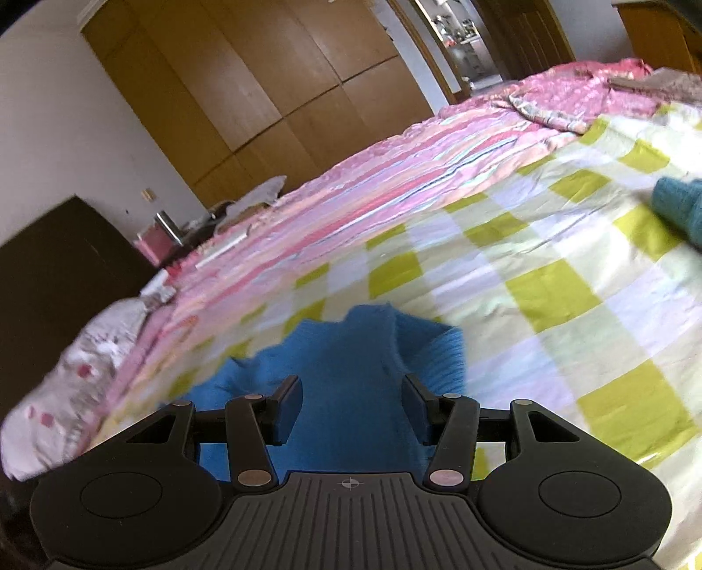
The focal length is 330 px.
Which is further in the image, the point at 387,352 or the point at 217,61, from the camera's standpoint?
the point at 217,61

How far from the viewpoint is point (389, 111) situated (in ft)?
5.853

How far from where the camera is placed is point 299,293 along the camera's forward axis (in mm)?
421

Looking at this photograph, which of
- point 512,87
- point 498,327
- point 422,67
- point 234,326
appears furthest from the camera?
point 422,67

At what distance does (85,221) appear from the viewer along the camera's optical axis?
104.7 centimetres

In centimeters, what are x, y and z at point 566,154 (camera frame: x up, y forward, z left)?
(19.1, 31.7, -27.3)

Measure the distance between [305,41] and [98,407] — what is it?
81.54 inches

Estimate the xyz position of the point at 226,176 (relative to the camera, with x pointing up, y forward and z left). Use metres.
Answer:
(0.866, 1.990, 0.844)

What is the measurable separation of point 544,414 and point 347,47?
215.0cm

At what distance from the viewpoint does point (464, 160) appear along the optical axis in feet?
1.573

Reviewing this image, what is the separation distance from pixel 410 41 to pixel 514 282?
2.375 meters

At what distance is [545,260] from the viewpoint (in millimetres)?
223

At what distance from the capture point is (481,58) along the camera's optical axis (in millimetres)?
3594

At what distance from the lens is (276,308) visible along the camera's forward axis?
1.404 feet

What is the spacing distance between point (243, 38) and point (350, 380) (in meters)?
2.193

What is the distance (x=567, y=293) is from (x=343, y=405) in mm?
172

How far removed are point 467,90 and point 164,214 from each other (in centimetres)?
371.7

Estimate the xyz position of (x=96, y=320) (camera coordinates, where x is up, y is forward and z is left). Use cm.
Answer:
(-4.6, 72.6, 72.5)

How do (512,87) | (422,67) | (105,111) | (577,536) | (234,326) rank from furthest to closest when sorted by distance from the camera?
(422,67) > (105,111) > (512,87) > (234,326) > (577,536)

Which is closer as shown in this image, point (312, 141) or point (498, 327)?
point (498, 327)

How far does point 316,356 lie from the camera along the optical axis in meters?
0.269

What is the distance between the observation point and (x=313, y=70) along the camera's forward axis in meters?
1.611
